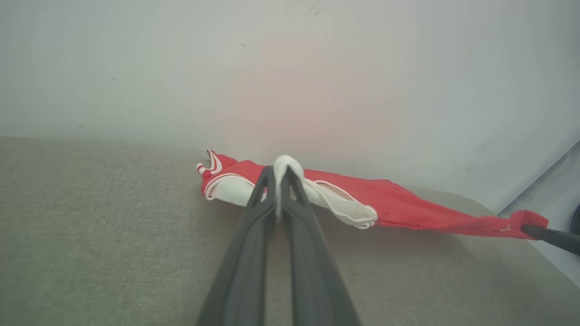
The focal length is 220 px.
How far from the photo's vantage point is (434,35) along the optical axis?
18.24 inches

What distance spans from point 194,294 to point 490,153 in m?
0.906

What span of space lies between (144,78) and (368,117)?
488 millimetres

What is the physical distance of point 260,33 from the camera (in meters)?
0.409

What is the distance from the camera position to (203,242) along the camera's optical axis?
22.6 centimetres

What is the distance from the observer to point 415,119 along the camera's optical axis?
571 mm

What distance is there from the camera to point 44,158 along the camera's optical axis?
0.253 meters

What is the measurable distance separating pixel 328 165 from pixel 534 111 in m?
0.665

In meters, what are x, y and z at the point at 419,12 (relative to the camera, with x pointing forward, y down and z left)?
(0.433, -0.285, -0.260)

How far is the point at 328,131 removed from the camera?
54.3cm

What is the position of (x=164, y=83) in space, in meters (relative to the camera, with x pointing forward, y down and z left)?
(0.427, -0.140, 0.242)

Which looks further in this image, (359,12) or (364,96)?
(364,96)

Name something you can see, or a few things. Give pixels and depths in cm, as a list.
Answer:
- pale wall (290, 67): 45.1 cm

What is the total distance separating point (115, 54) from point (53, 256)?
14.25 inches

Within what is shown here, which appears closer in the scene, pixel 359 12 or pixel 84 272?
pixel 84 272

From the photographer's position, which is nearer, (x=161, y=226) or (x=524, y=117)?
(x=161, y=226)

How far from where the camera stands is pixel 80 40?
1.200 feet

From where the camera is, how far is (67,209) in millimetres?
209
